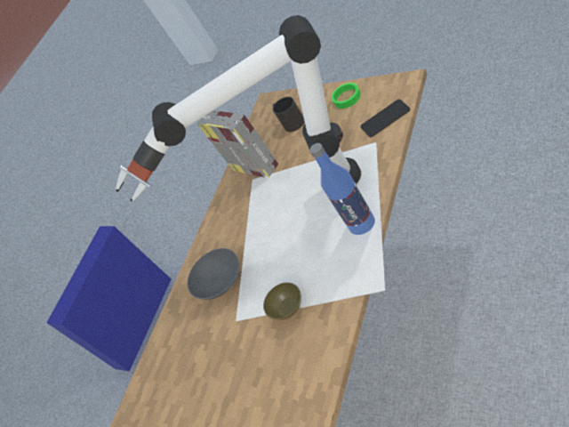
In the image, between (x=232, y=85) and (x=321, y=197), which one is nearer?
(x=232, y=85)

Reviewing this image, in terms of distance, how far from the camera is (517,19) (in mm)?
3179

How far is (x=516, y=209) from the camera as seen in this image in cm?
249.2

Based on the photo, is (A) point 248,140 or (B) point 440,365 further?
(B) point 440,365

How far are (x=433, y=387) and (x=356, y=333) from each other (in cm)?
89.1

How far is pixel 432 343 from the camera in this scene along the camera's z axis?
2305 millimetres

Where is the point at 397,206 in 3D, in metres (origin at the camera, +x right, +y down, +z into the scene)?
(0.510, -0.030, 2.781)

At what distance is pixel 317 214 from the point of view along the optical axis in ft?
5.684

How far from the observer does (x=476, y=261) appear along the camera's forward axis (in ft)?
7.971

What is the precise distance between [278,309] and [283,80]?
2458mm

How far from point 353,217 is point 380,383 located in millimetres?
982

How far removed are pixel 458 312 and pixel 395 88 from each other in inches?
36.36

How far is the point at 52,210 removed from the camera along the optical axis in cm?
410.1

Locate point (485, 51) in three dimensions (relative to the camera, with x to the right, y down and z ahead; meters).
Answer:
(1.023, -0.824, 3.141)

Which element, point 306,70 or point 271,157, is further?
point 271,157

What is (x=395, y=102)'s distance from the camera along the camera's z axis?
6.109ft

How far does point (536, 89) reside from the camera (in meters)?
2.833
